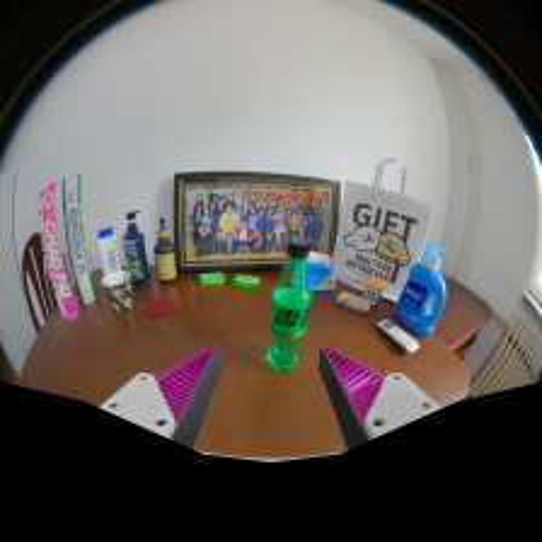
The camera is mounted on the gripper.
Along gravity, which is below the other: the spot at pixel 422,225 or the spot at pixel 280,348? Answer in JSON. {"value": "spot at pixel 280,348"}
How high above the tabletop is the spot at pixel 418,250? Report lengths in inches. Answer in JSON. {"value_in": 7.6}
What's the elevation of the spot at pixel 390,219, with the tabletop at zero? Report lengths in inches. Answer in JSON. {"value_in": 10.3}
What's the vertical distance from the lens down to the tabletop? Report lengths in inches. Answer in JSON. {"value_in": 12.9}
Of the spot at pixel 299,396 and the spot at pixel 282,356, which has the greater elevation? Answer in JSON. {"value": "spot at pixel 282,356"}
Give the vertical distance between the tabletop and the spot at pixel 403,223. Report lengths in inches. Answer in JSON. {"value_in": 10.3}
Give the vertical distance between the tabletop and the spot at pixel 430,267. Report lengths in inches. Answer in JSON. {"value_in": 7.2}
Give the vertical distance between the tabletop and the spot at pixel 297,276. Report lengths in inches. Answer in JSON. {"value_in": 7.8}
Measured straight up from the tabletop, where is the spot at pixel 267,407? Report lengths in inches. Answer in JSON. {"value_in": 0.0}
